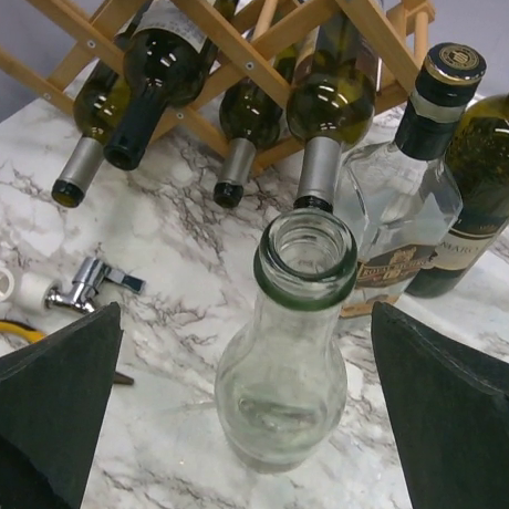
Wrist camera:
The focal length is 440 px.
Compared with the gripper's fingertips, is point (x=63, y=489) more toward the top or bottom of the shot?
Point (x=63, y=489) is nearer the bottom of the shot than the gripper's fingertips.

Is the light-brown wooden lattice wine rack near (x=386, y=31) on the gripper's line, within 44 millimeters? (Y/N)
N

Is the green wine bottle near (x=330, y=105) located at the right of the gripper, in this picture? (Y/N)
Y

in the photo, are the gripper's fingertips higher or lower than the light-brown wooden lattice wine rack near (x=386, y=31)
The gripper's fingertips are lower in the photo.

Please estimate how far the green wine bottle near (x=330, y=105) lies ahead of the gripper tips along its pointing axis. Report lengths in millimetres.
About 231 millimeters, forward only.

